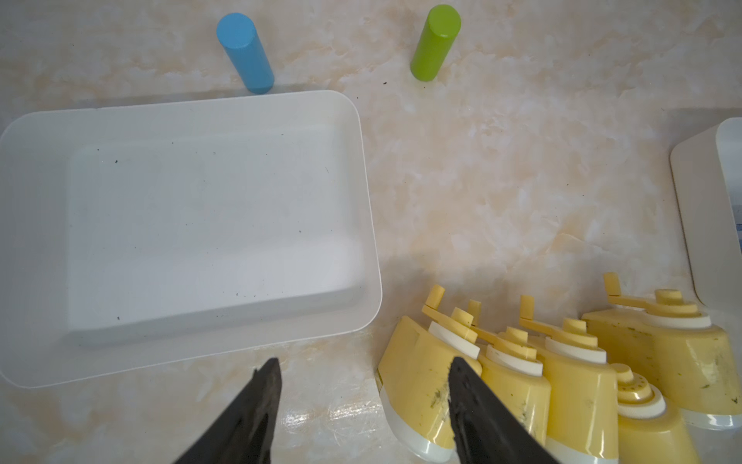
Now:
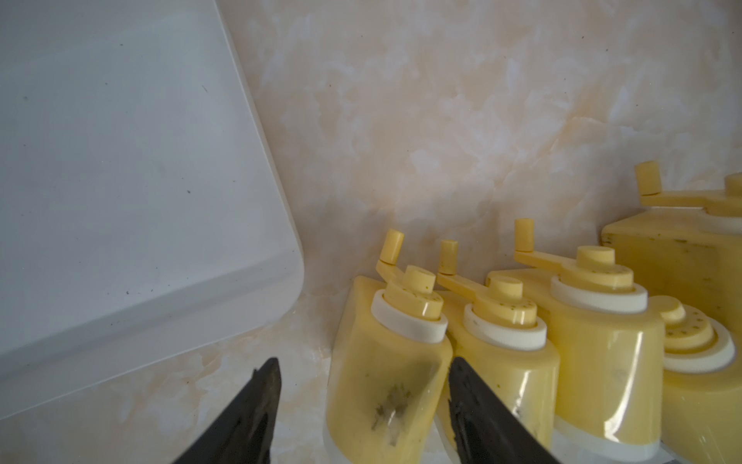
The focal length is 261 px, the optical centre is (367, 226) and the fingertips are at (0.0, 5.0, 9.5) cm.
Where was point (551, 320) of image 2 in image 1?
[545, 363]
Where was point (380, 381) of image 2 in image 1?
[439, 374]
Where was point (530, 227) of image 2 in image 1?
[531, 302]
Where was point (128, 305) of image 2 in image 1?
[233, 304]
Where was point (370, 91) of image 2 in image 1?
[429, 191]
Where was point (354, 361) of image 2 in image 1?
[420, 361]
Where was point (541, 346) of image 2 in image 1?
[539, 375]
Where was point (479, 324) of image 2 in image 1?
[498, 354]
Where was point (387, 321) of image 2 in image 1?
[442, 337]
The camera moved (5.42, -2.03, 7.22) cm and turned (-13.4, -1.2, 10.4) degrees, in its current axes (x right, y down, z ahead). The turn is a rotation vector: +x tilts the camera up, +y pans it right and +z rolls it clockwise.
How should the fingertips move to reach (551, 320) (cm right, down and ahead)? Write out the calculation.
Match in image 1: (545, 363)
Lens distortion: small, but non-square pixels can throw off triangulation
Depth by eye ≈ 12.4 cm
Right of the camera ≈ 8.8 cm
Down from the camera ≈ 4.2 cm
From the fingertips = (right, down, depth) − fingertips = (8.8, 4.2, 12.4) − (0.0, 5.0, 9.5) = (8.8, -0.8, 2.9) cm
Is that point where the fingertips would close? no
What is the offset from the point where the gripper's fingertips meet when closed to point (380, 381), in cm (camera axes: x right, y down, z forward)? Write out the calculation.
Match in image 1: (439, 374)
Lens distortion: small
With the camera's turn undone = (439, 374) rotated by (13.4, 1.2, -10.4) degrees = (456, 289)
Shift in y = 289 − 381 = -92 px
Pixels from centre = 289 − 226 = 63 px
Depth = (focal length × move down − pixels from centre × move ahead) / shift = (261 × (-2.03) − 63 × 7.22) / (-92) = (-529.83 − 454.86) / (-92) = -984.69 / (-92) = 10.7 cm
Right of the camera ≈ 0.5 cm
Down from the camera ≈ 6.0 cm
From the fingertips = (right, down, depth) − fingertips = (0.5, 6.0, 10.7) − (0.0, 5.0, 9.5) = (0.5, 1.0, 1.2) cm
Is that point where the fingertips would close? maybe
